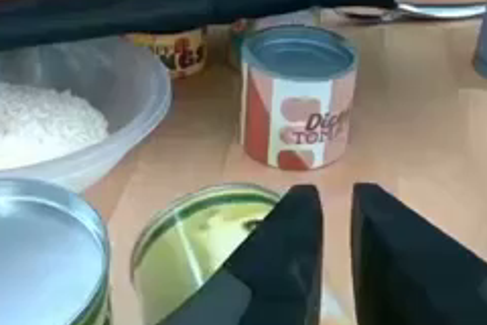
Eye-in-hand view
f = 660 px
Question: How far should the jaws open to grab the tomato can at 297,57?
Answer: approx. 5.8 centimeters

